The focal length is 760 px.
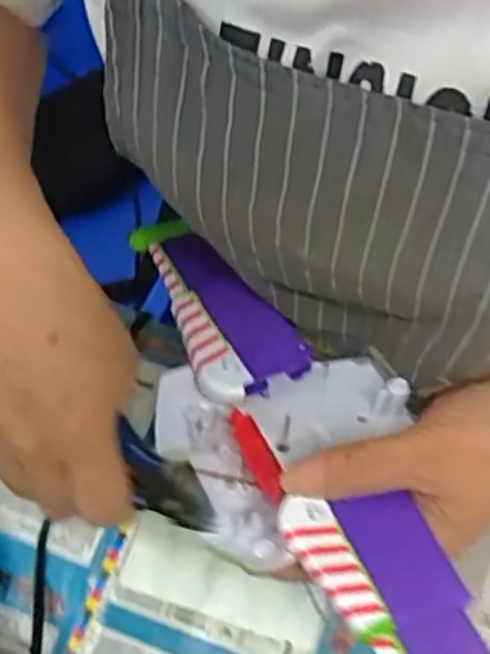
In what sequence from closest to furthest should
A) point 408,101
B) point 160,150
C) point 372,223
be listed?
point 408,101 → point 372,223 → point 160,150

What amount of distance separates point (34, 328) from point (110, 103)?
0.303 ft

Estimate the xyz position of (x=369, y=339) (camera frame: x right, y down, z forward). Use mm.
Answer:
(57, 6, 350)

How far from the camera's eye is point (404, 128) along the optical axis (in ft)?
0.805

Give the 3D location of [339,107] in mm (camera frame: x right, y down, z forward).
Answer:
(30, -69, 250)

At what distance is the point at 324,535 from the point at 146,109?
0.173 m

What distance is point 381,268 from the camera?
0.916ft

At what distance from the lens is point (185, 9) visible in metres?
0.259

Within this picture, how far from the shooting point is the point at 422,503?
29.3 cm

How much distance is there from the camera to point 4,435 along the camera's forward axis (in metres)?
0.299

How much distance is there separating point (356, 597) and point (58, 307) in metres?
0.159

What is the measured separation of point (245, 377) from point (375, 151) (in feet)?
0.400

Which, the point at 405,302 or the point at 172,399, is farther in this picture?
the point at 172,399

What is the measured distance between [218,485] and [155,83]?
0.159m

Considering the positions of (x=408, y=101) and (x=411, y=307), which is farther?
(x=411, y=307)

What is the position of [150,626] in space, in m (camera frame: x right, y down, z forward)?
(-0.046, 0.145, 0.357)

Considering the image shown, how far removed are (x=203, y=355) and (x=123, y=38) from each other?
0.132 metres

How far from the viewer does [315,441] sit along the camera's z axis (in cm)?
32.8

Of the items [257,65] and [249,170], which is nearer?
[257,65]

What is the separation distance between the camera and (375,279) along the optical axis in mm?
284

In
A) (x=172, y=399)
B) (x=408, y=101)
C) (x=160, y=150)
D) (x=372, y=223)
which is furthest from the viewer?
(x=172, y=399)

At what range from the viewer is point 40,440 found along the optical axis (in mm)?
294

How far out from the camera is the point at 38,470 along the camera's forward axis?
12.02 inches
